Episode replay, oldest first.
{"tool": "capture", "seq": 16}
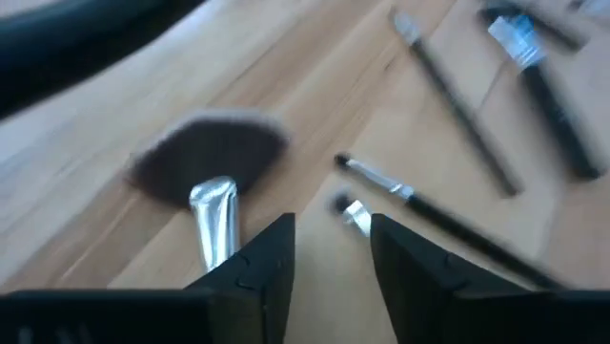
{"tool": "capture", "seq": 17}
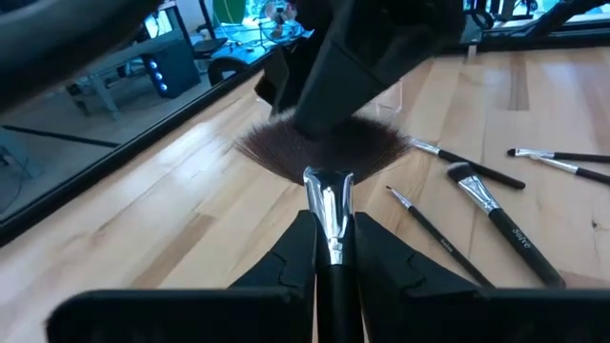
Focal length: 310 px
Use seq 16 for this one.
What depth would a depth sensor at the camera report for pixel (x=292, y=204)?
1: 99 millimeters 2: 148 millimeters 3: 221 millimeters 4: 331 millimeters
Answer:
2: 148 millimeters
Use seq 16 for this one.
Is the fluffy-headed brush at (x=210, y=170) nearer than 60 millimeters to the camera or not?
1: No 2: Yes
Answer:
1: No
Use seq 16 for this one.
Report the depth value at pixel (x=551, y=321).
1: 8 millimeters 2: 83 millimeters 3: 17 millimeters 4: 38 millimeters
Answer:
4: 38 millimeters
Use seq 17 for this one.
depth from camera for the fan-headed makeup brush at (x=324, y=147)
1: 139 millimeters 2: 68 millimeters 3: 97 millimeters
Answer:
1: 139 millimeters
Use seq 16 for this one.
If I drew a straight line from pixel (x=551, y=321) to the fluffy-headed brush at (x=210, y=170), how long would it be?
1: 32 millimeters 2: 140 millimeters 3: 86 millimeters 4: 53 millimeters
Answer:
2: 140 millimeters
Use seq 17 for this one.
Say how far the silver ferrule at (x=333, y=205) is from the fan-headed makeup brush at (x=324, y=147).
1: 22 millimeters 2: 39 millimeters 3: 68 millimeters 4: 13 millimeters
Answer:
2: 39 millimeters
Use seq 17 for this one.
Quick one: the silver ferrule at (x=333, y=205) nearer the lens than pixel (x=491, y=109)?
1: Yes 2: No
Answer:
1: Yes
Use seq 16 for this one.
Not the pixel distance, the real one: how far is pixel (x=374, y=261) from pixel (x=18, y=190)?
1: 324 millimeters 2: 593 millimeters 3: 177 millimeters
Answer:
3: 177 millimeters
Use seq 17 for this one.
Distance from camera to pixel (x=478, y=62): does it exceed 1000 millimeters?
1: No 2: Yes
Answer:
1: No
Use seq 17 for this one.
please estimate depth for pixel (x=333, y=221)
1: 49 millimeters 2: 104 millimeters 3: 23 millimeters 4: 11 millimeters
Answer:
2: 104 millimeters
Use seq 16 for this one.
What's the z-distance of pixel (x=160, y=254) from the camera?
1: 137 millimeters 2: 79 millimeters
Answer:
1: 137 millimeters
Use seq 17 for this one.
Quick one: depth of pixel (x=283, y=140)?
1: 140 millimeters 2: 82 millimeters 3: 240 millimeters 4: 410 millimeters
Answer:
1: 140 millimeters
